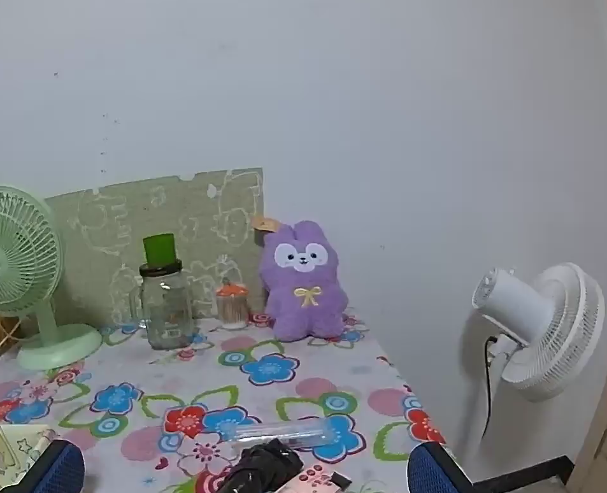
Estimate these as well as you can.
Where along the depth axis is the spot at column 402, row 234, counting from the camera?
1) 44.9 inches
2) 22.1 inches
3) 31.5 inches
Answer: 3)
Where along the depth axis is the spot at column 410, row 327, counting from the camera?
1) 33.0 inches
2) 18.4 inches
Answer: 1)
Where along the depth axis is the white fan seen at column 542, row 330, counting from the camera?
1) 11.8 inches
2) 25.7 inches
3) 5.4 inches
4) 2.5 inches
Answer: 2)
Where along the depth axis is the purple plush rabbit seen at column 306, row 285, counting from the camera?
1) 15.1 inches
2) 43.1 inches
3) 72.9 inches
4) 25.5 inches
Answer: 4)
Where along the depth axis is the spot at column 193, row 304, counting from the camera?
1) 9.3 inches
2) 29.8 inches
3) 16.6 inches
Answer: 2)
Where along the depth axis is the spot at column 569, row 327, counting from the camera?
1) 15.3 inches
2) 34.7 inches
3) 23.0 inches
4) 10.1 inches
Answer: 3)
